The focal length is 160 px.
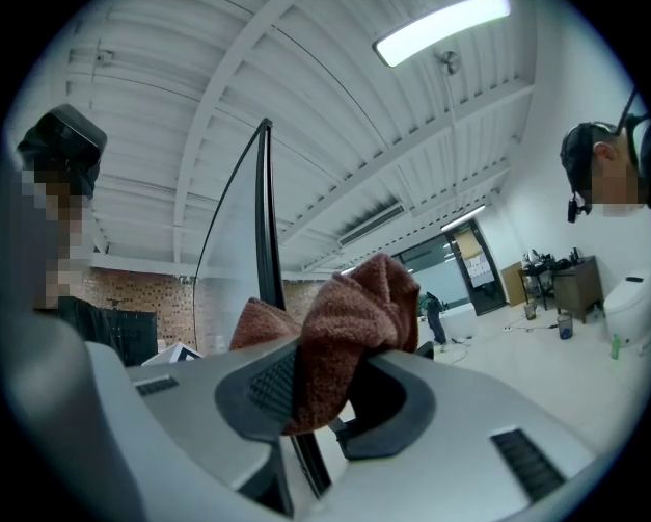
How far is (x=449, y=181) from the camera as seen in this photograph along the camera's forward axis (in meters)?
2.178

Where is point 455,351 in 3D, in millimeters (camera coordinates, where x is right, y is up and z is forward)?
(2233, -1582, 2013)

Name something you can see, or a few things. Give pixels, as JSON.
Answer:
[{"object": "cloth", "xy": [349, 329]}]

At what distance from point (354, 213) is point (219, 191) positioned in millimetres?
2088

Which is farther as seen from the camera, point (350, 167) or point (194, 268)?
point (194, 268)

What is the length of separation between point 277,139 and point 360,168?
3.380ft

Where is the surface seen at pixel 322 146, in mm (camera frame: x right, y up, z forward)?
(-34, 1153, 1363)

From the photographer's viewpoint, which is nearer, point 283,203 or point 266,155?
point 266,155

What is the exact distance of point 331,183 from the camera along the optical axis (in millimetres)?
1900

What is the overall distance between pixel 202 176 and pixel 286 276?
311.3 cm

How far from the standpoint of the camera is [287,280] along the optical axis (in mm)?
4094

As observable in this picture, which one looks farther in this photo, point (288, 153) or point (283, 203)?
point (283, 203)

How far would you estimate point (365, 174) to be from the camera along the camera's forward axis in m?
1.691

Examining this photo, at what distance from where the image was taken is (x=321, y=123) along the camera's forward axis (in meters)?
1.134

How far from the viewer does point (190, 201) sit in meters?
1.487

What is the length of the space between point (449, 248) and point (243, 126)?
4.984 m

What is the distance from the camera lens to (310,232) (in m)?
2.960

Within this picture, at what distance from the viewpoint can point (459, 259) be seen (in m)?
3.463
